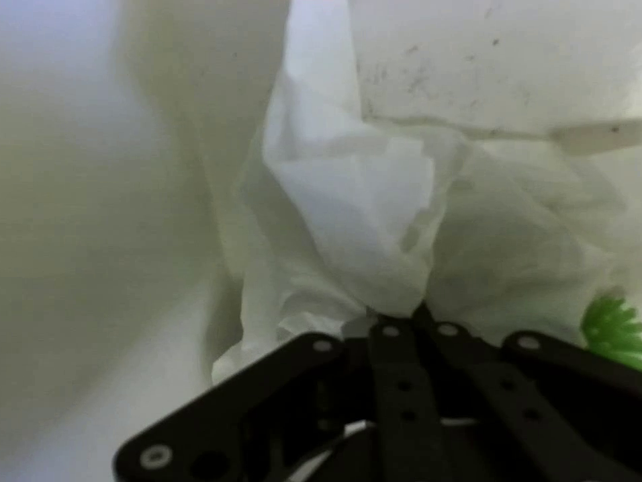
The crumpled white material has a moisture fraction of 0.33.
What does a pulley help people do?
A pulley helps people lift or move loads by changing the direction of a pulling force.

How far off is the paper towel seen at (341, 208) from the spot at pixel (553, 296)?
6.7 centimeters.

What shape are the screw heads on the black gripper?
The screw heads are round.

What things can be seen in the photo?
A black gripper, crumpled white tissue-like material, a green ridged object, a pale surface

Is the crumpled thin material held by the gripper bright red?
No, the crumpled material is white, not bright red.

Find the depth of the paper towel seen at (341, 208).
13.8 centimeters.

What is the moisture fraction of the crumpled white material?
The moisture fraction of the crumpled white material is 0.33.

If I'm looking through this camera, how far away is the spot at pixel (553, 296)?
14.6 centimeters.

